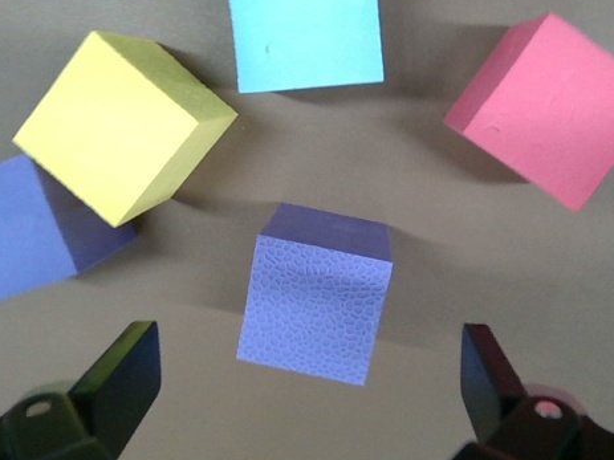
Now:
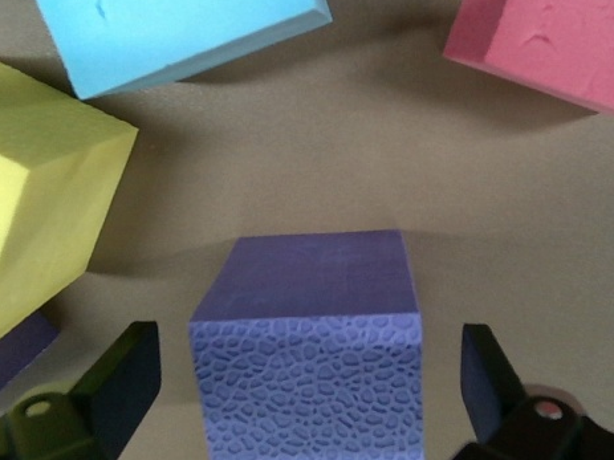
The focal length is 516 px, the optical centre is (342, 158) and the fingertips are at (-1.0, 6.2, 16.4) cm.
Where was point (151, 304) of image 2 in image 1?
[209, 230]
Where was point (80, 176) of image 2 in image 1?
[206, 135]
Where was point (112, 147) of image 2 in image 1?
[224, 122]
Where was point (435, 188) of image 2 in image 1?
[416, 203]
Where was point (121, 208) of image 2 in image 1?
[207, 162]
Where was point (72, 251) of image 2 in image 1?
[175, 181]
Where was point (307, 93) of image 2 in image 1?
[352, 121]
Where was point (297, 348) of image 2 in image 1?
[316, 265]
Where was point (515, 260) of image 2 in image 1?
[455, 263]
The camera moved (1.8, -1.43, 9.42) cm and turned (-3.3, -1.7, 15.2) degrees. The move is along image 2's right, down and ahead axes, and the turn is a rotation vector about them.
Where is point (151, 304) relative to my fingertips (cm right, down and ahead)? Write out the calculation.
Match in image 1: (209, 230)
Lens distortion: small
Corrected for the turn = (209, 230) rotated by (3.3, 1.7, -15.2) degrees = (245, 230)
Parallax in x = 245 - 151 = 94 px
Pixels from centre = 245 - 342 = -97 px
Depth = (focal length · move right - pixels from centre · move ahead) / parallax = (516 · 1.8 - (-97) · 9.42) / 94 = (928.8 - (-913.74)) / 94 = 1842.54 / 94 = 19.6 cm
Right of the camera = (x - centre x) · depth / focal length = (151 - 342) · 19.6 / 516 = -7.3 cm
Down from the camera = (y - centre y) · depth / focal length = (304 - 158) · 19.6 / 516 = 5.5 cm
Offset = (right, down, depth) - fingertips = (-7.3, 5.5, 19.6) - (-1.0, 6.2, 16.4) = (-6.3, -0.7, 3.2) cm
Between the fingers? no
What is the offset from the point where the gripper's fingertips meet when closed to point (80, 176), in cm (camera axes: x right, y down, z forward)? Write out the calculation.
Match in image 1: (206, 135)
Lens distortion: small
Corrected for the turn = (206, 135) rotated by (3.3, 1.7, -15.2) degrees = (217, 140)
Parallax in x = 217 - 80 = 137 px
Pixels from centre = 217 - 342 = -125 px
Depth = (focal length · move right - pixels from centre · move ahead) / parallax = (516 · 1.8 - (-125) · 9.42) / 137 = (928.8 - (-1177.5)) / 137 = 2106.3 / 137 = 15.4 cm
Right of the camera = (x - centre x) · depth / focal length = (80 - 342) · 15.4 / 516 = -7.8 cm
Down from the camera = (y - centre y) · depth / focal length = (176 - 158) · 15.4 / 516 = 0.5 cm
Offset = (right, down, depth) - fingertips = (-7.8, 0.5, 15.4) - (-1.0, 6.2, 16.4) = (-6.8, -5.7, -1.0) cm
Between the fingers? no
